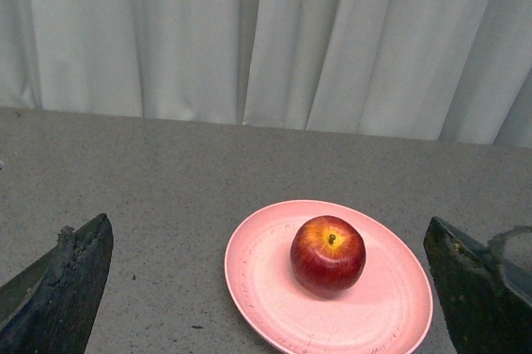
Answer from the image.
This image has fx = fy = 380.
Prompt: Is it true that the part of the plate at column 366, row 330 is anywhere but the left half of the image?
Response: yes

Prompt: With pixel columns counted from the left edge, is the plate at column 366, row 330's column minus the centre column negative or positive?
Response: positive

